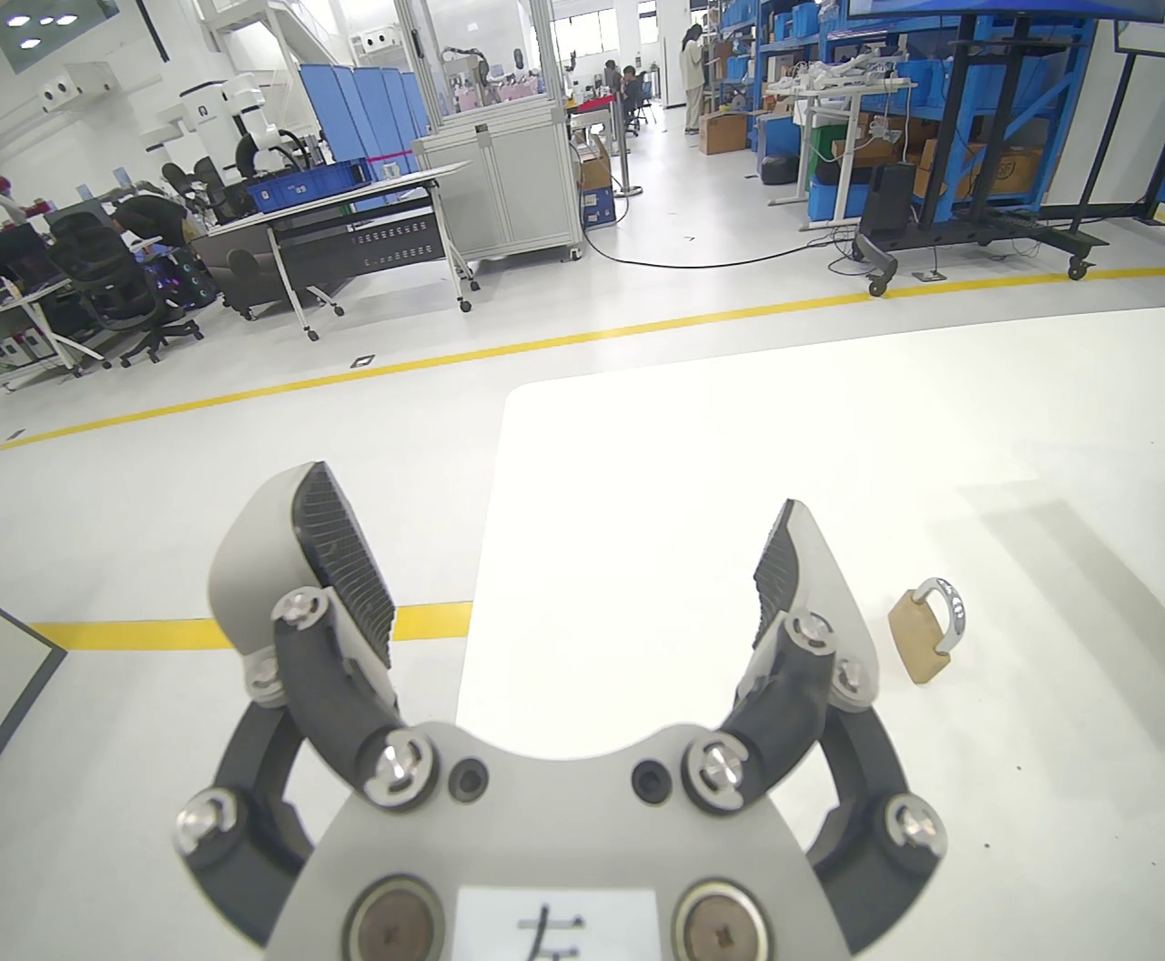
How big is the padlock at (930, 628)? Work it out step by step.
Physical size ~ 4.1 cm
Opposite edges: (912, 591), (948, 662)
Apparent size = sqrt((948 - 912)**2 + (662 - 591)**2) = 80 px
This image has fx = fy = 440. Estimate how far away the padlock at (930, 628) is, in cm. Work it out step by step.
Depth = focal length * physical size / apparent size = 440 * 4.1 / 80 = 22.5 cm
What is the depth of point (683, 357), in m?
1.838
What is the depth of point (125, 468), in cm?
204.0
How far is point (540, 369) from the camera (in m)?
1.996
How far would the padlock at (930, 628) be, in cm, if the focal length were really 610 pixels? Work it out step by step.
Depth = focal length * physical size / apparent size = 610 * 4.1 / 80 = 31.3 cm
